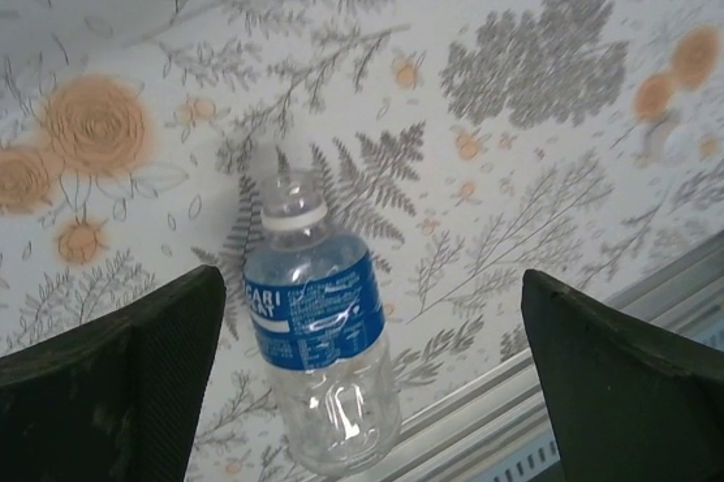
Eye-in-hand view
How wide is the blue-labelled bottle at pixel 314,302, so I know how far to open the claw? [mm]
61
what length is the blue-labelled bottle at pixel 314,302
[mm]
161
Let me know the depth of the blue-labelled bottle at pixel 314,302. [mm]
228
